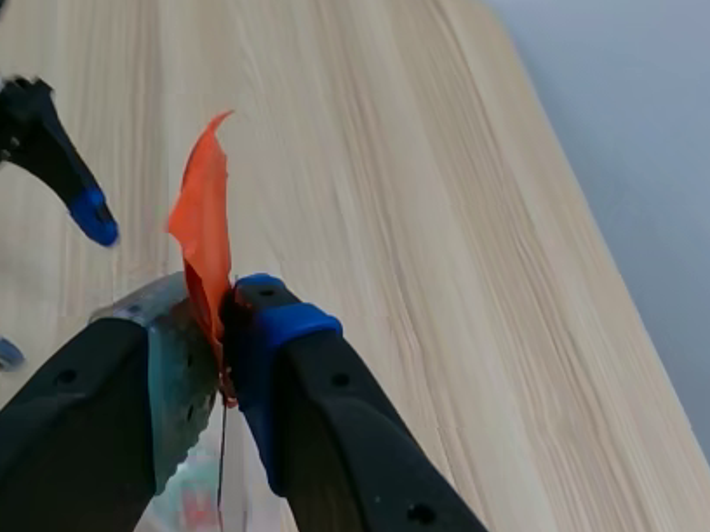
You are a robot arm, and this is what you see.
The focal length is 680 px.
### I want to know how far point (691,211) is from the camera. Give it in cm. Spell it out.
Eighty-nine centimetres

### What's the distance from my viewpoint to point (120,134) (cm)? Spell it out.
Fifty-four centimetres

### is point (587,339) further away than 83 centimetres from cam
True or false?
False

### Camera-wise, point (126,433) or point (51,126), which is closer?
Point (126,433)

### What depth would a depth sensor at the camera report for point (470,174) (cm)? Spell it out.
Sixty-four centimetres

### From the camera, how far is point (345,113) (cm)? Spell it out.
Sixty-four centimetres

